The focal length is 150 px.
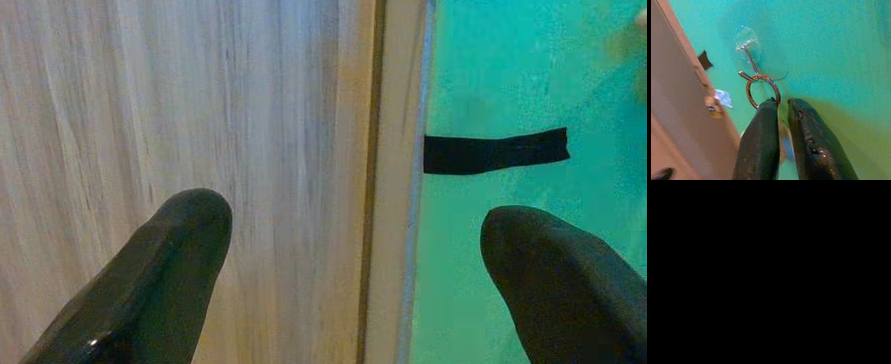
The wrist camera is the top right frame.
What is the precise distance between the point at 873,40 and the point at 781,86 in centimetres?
5.9

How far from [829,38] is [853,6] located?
1.5 cm

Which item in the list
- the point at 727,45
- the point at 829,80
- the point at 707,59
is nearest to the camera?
the point at 829,80

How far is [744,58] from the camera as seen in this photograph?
0.115m

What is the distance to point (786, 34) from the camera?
0.085 meters

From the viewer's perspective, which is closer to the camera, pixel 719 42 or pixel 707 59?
pixel 719 42

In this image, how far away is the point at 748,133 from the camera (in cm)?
6.6

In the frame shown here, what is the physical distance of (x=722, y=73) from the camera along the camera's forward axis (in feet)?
0.486

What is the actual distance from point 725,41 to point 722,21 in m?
0.015

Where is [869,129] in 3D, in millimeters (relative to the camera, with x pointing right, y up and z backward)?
(53, -22, -81)

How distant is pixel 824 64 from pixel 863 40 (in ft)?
0.069

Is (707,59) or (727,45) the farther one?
(707,59)

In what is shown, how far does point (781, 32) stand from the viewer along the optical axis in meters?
0.086

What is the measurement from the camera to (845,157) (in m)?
0.061

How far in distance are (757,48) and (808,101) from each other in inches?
1.91

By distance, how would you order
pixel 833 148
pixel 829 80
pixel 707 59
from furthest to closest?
pixel 707 59 → pixel 829 80 → pixel 833 148

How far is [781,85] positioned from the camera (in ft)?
0.345

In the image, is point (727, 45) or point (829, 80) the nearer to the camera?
point (829, 80)

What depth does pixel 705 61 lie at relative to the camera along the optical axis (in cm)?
16.2

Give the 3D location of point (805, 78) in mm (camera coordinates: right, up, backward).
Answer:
(21, 6, -91)

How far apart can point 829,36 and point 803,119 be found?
0.137ft

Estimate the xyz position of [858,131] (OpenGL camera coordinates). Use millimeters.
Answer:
(50, -25, -86)

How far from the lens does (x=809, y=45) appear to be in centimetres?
8.0
